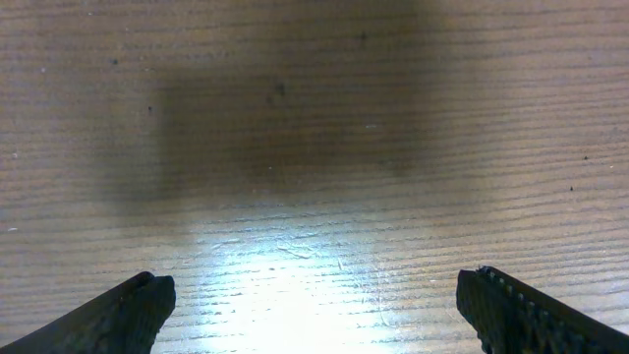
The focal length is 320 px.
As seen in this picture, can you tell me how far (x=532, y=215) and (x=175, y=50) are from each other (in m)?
0.17

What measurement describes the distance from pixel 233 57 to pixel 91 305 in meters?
0.09

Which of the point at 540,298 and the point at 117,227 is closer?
the point at 540,298

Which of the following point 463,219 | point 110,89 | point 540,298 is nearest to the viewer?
point 540,298

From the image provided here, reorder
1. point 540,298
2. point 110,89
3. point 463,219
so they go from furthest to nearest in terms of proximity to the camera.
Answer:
point 463,219
point 110,89
point 540,298

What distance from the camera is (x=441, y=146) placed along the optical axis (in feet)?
0.45

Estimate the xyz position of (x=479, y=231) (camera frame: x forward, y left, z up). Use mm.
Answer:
(143, -73, -24)

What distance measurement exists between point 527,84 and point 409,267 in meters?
0.10

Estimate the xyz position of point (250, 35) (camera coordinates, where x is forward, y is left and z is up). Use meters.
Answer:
(0.122, 0.026, 0.054)

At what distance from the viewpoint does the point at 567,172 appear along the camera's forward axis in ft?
0.47

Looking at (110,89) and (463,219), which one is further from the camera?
(463,219)

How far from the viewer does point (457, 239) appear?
14.3 centimetres

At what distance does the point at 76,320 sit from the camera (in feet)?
0.21

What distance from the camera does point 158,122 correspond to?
0.12m

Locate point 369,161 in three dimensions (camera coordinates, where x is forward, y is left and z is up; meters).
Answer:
(0.134, -0.022, 0.007)

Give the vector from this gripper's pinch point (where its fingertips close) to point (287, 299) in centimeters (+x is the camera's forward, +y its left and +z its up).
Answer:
(4.3, 1.2, -1.9)

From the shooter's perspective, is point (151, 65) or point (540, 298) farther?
point (151, 65)

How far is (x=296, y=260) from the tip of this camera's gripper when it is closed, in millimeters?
41

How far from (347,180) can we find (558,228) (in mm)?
104

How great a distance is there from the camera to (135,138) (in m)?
0.12

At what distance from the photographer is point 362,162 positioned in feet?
0.44

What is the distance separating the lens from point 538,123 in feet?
0.46

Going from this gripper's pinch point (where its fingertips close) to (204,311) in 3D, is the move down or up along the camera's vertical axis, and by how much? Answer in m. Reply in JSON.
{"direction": "down", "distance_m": 0.023}

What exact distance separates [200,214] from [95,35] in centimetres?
7.7

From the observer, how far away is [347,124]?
13.1cm

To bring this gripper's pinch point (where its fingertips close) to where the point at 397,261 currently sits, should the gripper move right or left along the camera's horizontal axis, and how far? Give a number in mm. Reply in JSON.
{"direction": "right", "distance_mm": 36}

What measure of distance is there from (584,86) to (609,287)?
9.9 centimetres
